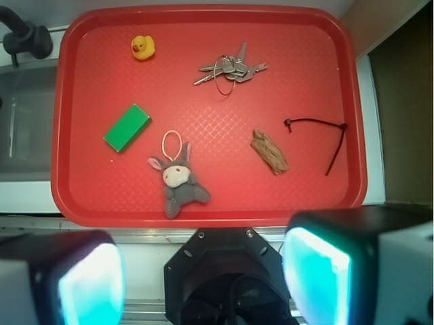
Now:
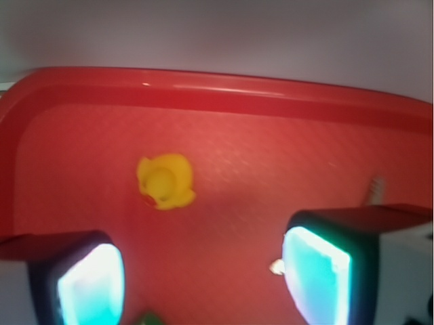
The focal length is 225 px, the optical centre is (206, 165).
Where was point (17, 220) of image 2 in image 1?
[63, 79]
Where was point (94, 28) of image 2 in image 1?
out of view
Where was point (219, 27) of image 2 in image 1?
out of view
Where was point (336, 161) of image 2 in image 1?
[203, 38]
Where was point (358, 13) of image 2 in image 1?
out of view
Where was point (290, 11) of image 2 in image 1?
out of view
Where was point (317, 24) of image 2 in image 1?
out of view
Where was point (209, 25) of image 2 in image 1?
out of view
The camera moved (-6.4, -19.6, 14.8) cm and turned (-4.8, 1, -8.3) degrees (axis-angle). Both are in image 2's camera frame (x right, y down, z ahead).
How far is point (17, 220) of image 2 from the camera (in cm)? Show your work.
Match in image 1: (63, 79)
Lens distortion: too large to triangulate
Depth by eye ~ 12.2 cm
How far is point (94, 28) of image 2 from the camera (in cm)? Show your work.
Match in image 1: out of view, so can't triangulate
Depth by eye ~ 9.2 cm
